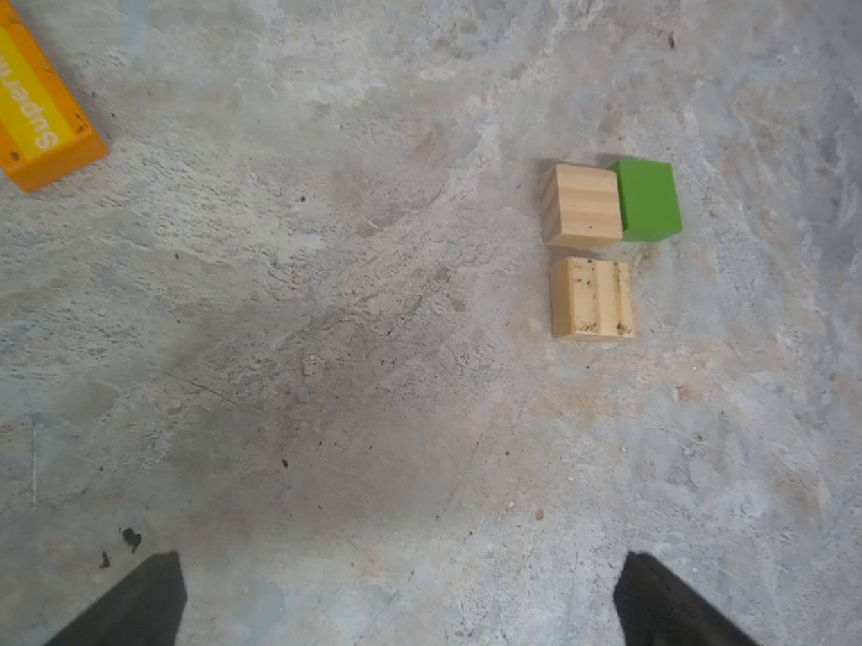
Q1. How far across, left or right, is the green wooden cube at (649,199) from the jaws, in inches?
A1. 4.5 right

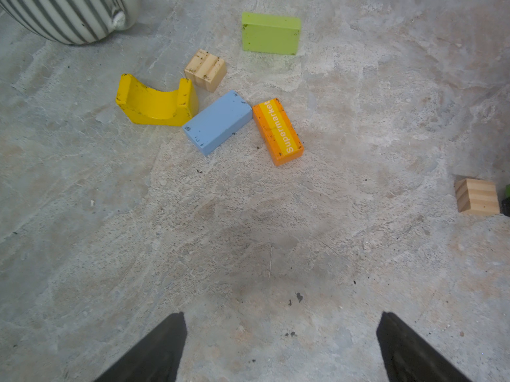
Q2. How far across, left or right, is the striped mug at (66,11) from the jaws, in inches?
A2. 7.0 left

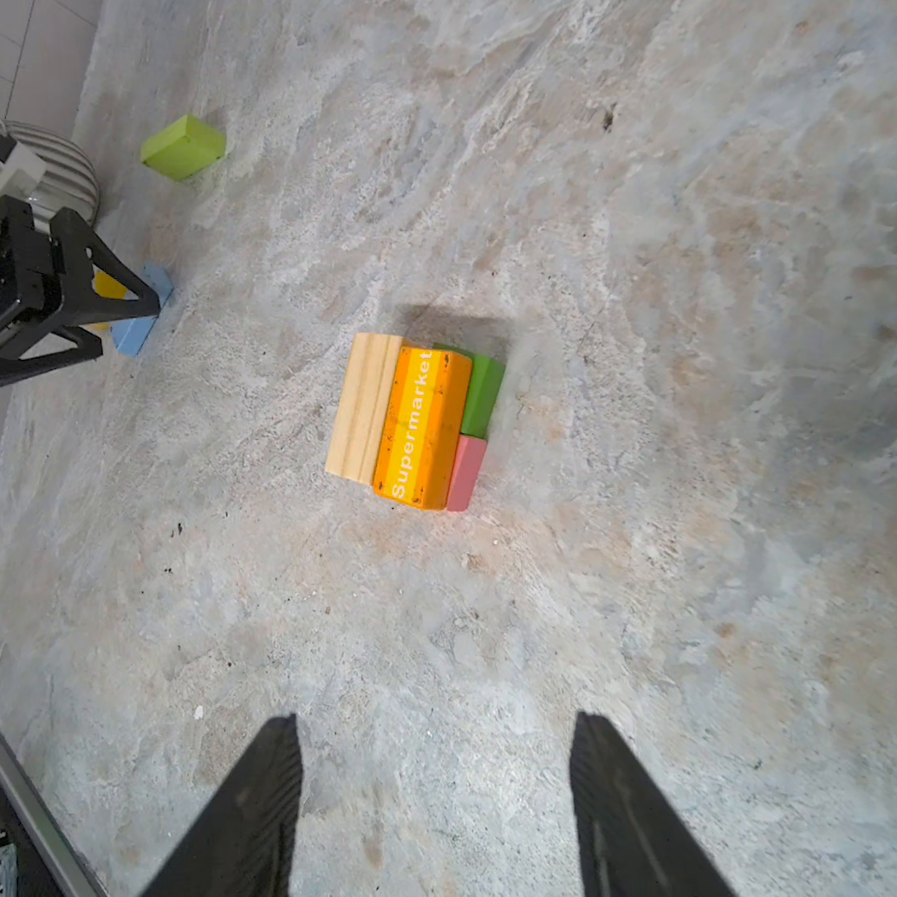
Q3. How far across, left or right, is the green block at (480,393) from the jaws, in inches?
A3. 0.9 right

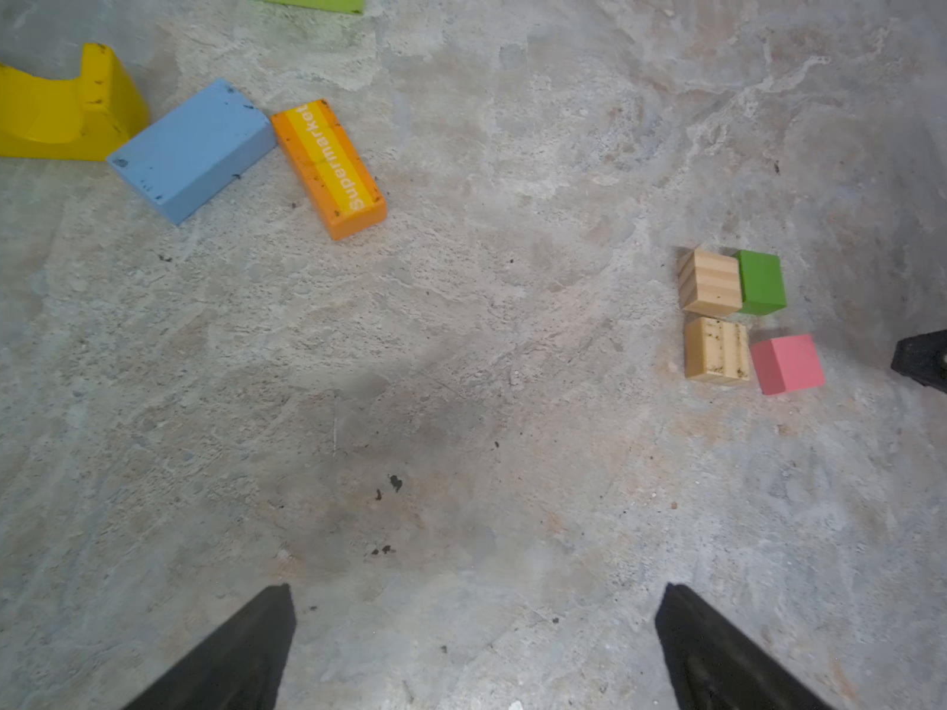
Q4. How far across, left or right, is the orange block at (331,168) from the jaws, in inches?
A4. 2.6 left

